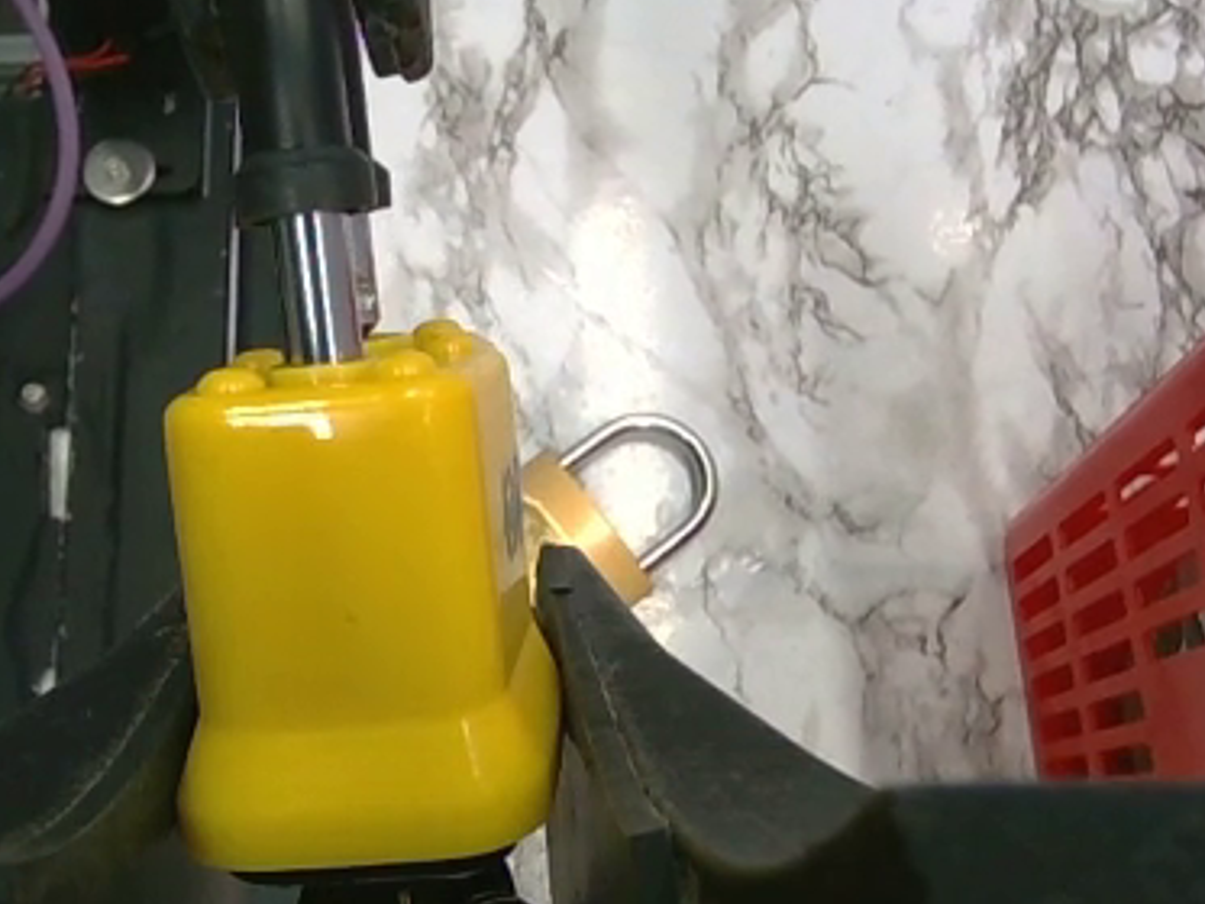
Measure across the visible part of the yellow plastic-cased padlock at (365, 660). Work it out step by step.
Actual size ≈ 3.5 cm
Edges: (355, 362), (372, 862)
Apparent size = sqrt((372 - 355)^2 + (862 - 362)^2) = 500 px
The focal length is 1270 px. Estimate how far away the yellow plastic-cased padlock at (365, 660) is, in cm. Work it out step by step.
Depth = focal length * actual size / apparent size = 1270 * 3.5 / 500 = 8.9 cm
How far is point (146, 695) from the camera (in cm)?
9.7
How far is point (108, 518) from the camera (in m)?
0.493
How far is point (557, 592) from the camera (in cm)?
12.3
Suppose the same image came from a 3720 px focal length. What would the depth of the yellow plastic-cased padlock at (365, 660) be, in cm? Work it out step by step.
Depth = focal length * actual size / apparent size = 3720 * 3.5 / 500 = 26.0 cm
